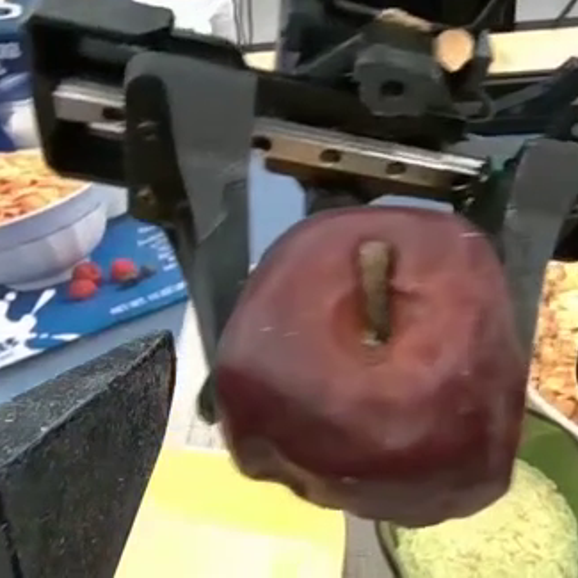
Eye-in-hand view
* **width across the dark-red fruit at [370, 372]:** 55 mm
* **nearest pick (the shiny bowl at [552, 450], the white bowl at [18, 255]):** the shiny bowl
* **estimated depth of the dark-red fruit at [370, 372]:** 96 mm
